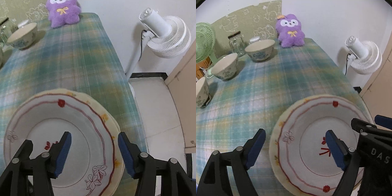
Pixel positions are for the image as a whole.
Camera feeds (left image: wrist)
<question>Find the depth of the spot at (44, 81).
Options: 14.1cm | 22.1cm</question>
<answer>22.1cm</answer>
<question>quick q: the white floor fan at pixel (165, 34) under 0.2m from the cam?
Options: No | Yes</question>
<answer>No</answer>
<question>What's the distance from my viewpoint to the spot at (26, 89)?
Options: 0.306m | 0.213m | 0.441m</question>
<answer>0.213m</answer>
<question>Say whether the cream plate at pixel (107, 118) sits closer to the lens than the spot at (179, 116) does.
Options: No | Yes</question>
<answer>Yes</answer>
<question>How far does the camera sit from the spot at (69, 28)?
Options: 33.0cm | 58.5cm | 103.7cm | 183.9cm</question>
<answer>33.0cm</answer>
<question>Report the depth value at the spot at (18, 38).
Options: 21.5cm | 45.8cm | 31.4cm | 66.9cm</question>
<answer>21.5cm</answer>
